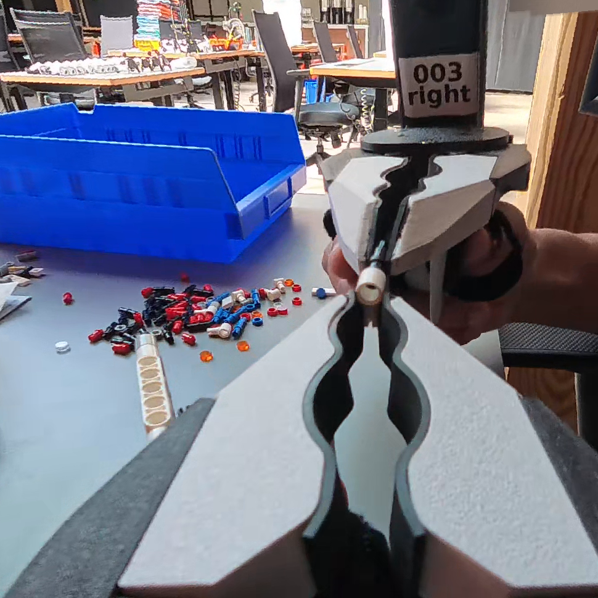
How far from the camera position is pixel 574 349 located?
0.37 m

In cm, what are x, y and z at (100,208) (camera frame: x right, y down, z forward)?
(-16.9, -7.6, 48.8)

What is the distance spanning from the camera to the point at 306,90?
402.1 centimetres

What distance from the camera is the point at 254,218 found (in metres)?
0.48

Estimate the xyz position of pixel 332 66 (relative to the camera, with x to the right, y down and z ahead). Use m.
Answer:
(0.220, -1.248, 2.875)

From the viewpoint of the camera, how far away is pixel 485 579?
58 millimetres

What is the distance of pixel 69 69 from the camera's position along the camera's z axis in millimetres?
3390

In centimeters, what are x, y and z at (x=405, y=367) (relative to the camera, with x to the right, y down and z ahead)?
(2.3, 1.5, 10.2)

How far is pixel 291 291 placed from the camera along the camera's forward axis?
42.3 cm

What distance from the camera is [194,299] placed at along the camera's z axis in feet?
1.34

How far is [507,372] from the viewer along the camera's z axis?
874 mm

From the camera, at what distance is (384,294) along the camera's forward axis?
134mm
